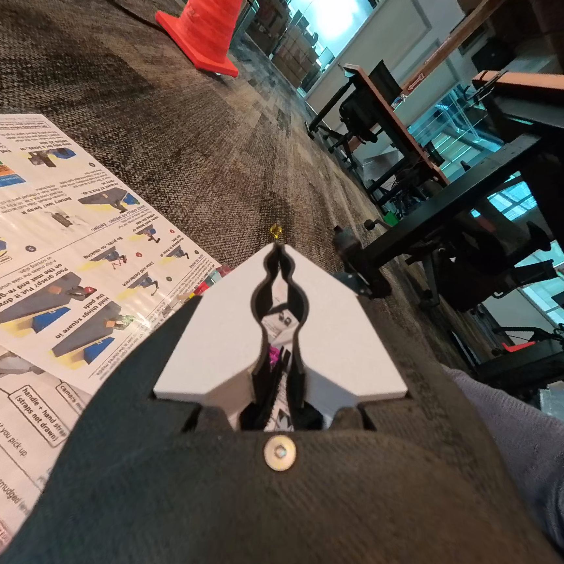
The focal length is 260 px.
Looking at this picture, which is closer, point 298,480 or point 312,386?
point 298,480

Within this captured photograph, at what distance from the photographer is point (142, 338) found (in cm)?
30.9

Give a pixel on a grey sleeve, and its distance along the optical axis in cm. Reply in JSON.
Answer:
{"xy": [528, 451], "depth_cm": 32.7}

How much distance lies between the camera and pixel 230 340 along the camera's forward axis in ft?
0.26

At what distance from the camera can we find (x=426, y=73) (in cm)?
419.4

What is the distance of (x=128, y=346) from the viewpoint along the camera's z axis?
29.3 cm

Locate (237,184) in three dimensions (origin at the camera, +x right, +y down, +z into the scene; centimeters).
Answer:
(-12.5, -27.6, 73.2)

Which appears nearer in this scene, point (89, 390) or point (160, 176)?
point (89, 390)

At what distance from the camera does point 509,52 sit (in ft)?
15.13

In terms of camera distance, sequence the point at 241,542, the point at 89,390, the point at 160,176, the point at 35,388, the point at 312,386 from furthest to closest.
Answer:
the point at 160,176, the point at 89,390, the point at 35,388, the point at 312,386, the point at 241,542

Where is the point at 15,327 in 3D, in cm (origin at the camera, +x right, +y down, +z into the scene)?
(-23.6, 4.0, 23.6)

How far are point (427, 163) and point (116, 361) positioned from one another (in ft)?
10.05

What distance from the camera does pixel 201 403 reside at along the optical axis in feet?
0.21

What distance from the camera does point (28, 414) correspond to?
21.4cm

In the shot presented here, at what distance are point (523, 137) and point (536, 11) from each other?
558.2cm

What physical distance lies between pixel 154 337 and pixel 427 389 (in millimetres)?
77

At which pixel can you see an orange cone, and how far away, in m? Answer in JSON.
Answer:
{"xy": [210, 18], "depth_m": 1.077}

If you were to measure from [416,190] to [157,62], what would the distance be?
11.991 feet

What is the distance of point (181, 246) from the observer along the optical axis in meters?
0.44

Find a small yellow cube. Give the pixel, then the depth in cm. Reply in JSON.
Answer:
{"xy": [276, 230], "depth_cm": 70.3}
